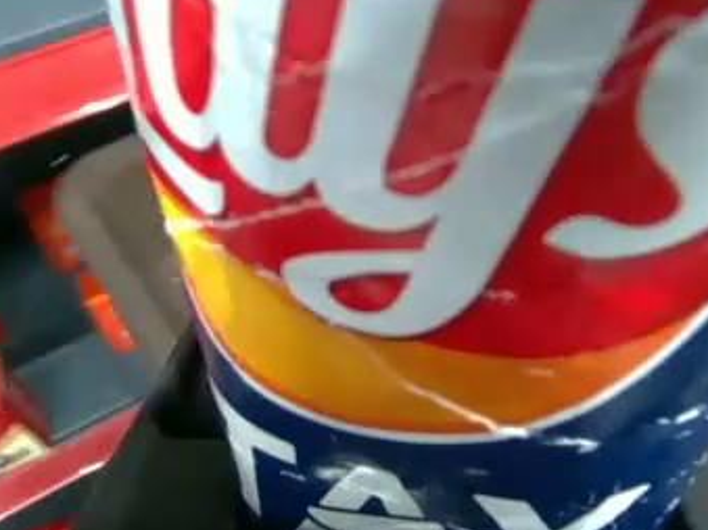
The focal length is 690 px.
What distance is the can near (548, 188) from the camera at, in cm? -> 4.4
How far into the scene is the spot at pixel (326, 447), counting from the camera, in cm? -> 6.4
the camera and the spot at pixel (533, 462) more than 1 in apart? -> Yep.
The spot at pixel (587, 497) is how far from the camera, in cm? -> 6.5
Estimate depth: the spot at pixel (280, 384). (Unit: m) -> 0.061
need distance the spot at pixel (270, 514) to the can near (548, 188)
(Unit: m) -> 0.049
